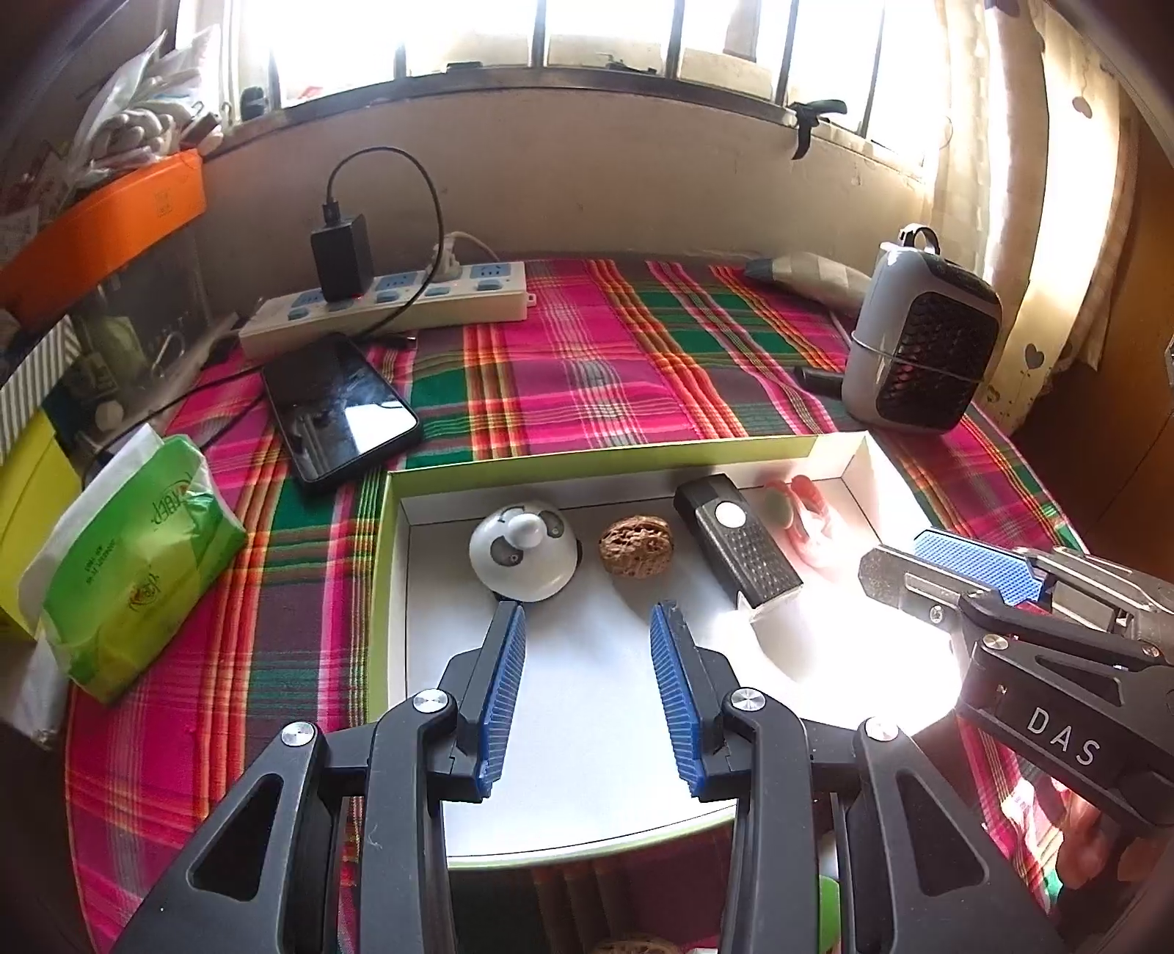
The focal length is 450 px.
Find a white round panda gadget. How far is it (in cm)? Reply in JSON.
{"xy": [523, 551], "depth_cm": 17.1}
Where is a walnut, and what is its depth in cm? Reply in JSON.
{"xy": [635, 547], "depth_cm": 16.9}
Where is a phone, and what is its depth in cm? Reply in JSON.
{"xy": [340, 408], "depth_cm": 23.8}
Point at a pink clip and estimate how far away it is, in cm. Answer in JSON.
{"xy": [800, 518], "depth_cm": 19.4}
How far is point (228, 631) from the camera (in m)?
0.151
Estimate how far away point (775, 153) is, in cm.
37.6
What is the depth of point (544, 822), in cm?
12.2
